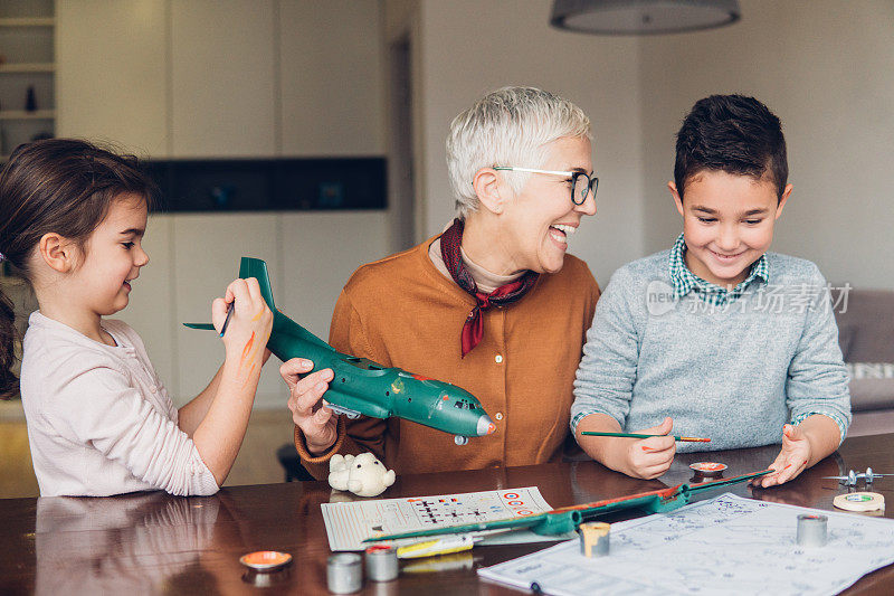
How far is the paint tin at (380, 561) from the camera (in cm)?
95.2
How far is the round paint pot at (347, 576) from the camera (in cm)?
92.1
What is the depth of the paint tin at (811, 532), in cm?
103.2
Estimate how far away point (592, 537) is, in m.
1.004
